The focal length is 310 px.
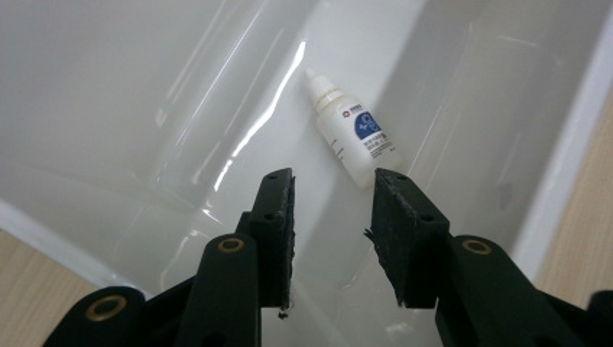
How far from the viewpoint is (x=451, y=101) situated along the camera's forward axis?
219mm

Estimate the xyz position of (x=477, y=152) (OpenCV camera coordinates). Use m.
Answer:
(0.116, -0.014, 0.212)

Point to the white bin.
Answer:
(107, 87)

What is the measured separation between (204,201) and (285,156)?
0.204 ft

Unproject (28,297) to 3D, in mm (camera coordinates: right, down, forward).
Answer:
(-182, 81, 204)

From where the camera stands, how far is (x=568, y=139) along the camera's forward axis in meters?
0.08

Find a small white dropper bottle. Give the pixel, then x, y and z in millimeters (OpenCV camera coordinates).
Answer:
(354, 133), at (30, -25, 197)

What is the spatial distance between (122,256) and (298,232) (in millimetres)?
118

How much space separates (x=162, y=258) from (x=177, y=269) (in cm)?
1.3

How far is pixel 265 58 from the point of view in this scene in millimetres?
227

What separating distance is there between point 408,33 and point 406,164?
97mm

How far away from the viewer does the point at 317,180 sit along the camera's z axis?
0.21 m

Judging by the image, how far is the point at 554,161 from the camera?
79 mm

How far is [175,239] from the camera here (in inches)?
8.15

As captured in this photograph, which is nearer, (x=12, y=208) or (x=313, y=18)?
(x=12, y=208)

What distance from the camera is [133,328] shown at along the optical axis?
52 mm

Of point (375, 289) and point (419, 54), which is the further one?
point (419, 54)

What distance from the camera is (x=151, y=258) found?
205mm
